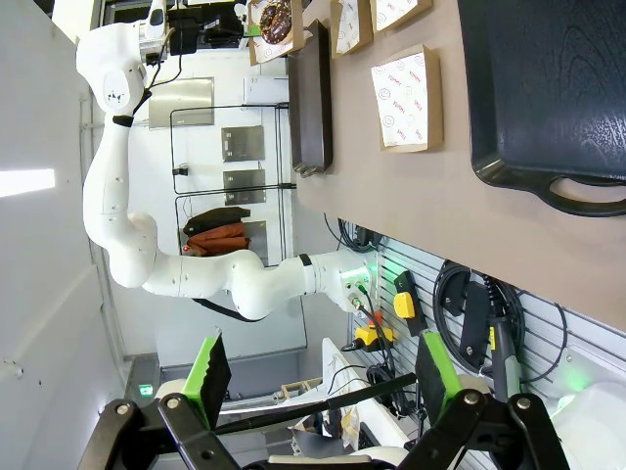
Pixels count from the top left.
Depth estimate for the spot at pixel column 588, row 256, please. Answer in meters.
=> approx. 0.255 meters
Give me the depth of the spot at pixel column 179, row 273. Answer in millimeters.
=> approx. 782 millimeters
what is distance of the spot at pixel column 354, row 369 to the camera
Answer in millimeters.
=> approx. 1072 millimeters
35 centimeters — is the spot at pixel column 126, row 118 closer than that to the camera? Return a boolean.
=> false
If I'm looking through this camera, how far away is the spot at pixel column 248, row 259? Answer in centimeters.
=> approx. 93.1 centimeters
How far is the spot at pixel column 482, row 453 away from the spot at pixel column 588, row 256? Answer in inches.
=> approx. 20.8 inches
